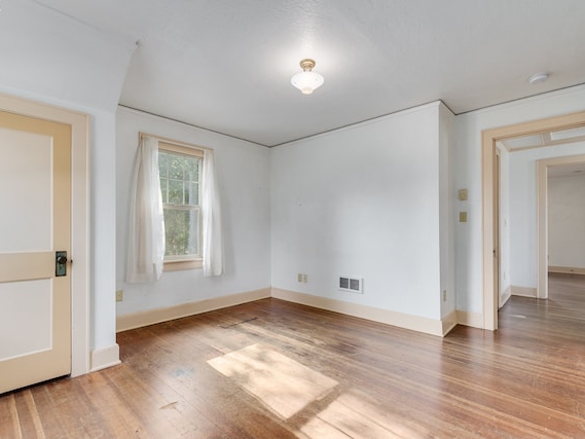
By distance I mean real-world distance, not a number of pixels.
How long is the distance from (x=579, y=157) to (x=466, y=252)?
3157 millimetres

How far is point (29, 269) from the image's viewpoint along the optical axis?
2080mm

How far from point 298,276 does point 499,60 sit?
11.4 ft

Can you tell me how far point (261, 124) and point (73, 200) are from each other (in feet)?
8.07

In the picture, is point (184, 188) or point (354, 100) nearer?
point (354, 100)

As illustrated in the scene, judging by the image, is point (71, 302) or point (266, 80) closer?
point (71, 302)

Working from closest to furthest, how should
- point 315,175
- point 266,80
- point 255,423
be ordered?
point 255,423, point 266,80, point 315,175

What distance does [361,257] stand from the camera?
12.8 feet

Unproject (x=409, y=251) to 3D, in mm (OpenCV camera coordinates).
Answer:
(1364, 372, 3496)

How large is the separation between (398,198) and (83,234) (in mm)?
3239

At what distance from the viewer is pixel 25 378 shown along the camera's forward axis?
2.04 m

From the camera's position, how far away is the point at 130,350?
9.07 feet

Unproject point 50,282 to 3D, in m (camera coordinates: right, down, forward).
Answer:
(-1.83, 0.47, 2.17)

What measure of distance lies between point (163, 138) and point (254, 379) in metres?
2.98

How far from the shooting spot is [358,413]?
187cm

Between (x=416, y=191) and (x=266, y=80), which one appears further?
(x=416, y=191)

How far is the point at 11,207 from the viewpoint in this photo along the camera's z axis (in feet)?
6.64

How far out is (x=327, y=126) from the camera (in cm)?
412

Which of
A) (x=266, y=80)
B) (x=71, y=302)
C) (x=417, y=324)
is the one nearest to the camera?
(x=71, y=302)

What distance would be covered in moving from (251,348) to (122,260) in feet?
5.88

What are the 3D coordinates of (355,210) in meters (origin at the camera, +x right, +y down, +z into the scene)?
(0.84, -0.12, 4.00)

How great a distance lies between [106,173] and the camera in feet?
8.03

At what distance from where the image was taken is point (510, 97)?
3.20 meters
